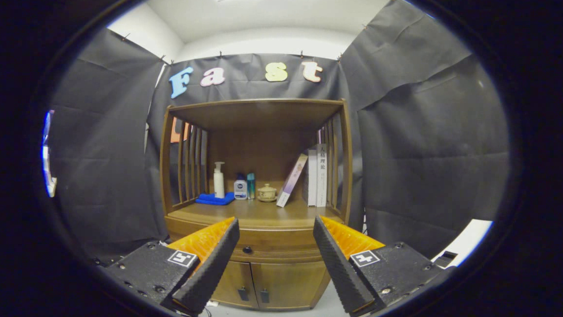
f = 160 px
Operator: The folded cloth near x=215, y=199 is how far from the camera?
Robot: About 60.2 cm
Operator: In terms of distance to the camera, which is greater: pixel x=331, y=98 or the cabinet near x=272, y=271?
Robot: Pixel x=331, y=98
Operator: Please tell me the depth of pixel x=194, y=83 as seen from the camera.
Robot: About 119.3 cm
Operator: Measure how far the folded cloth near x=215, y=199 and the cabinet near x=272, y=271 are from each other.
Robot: About 39.8 cm
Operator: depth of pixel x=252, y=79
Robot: About 126.0 cm
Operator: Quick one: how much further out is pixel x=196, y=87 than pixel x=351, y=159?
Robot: About 78.7 cm
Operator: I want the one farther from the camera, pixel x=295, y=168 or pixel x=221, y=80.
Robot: Pixel x=221, y=80
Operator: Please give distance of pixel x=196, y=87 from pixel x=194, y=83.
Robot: About 6.8 cm
